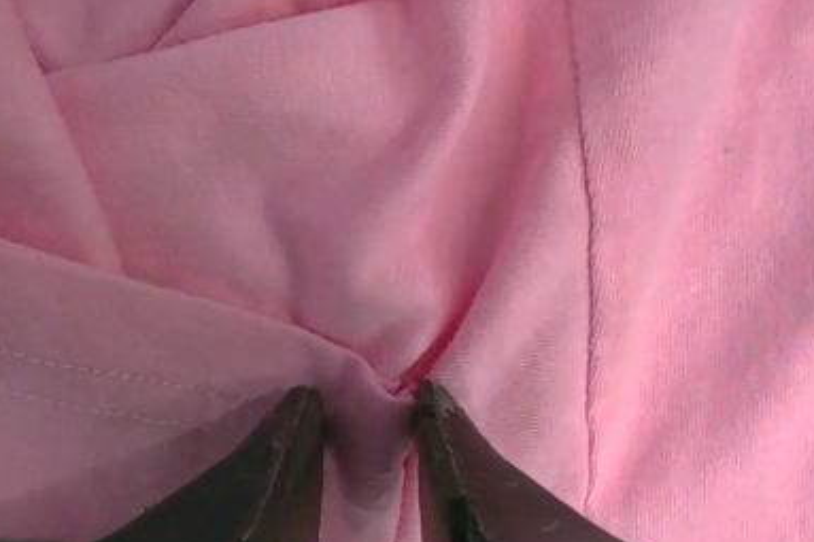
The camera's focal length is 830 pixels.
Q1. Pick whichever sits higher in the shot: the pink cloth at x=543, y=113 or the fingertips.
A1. The pink cloth at x=543, y=113

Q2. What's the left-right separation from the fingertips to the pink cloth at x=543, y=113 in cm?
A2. Right by 2.8 centimetres

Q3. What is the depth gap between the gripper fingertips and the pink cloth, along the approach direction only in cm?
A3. 2.9 centimetres

